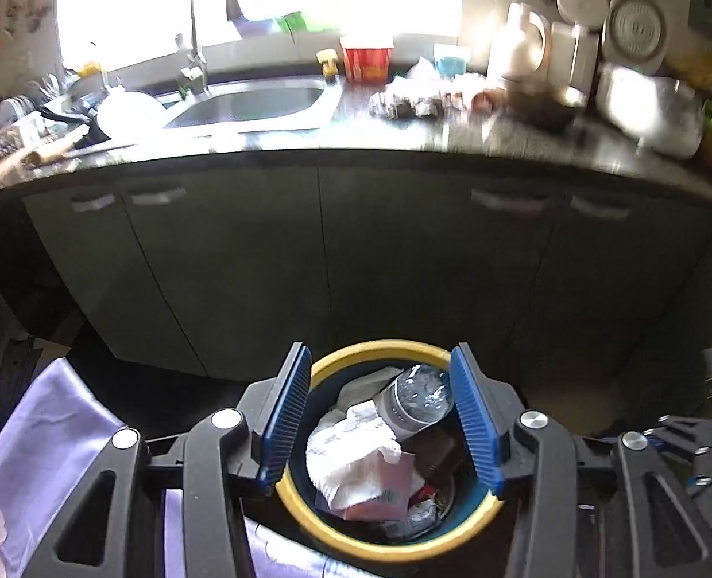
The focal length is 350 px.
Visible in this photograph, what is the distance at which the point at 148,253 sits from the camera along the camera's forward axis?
26.02 inches

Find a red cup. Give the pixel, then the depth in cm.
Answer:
[365, 57], 74.4 cm

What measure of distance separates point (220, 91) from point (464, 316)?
0.854 metres

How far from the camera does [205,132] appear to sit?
1.796ft

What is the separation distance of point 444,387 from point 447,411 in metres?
0.029

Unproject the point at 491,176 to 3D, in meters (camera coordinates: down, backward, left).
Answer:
(-0.170, -0.491, -0.205)

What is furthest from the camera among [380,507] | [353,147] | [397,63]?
[397,63]

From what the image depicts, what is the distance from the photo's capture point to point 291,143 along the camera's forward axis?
0.485m

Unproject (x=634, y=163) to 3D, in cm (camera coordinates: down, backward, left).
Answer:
(-23.3, -48.6, -52.8)

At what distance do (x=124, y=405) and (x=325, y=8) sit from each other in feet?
4.579

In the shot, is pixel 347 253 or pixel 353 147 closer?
pixel 353 147

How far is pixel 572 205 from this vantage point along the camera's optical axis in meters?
0.508

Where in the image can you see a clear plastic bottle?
(419, 397)

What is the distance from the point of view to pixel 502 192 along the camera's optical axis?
1.673ft

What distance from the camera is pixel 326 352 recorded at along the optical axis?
2.801ft

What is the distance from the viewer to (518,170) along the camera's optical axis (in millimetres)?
477

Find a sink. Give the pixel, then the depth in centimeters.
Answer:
(256, 105), 79.0 centimeters

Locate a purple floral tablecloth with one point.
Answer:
(38,434)

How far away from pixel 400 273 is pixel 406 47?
0.648m

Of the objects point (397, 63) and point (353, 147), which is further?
point (397, 63)

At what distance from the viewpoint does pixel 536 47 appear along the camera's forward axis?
628 mm

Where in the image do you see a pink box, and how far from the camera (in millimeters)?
(382,498), 294 millimeters
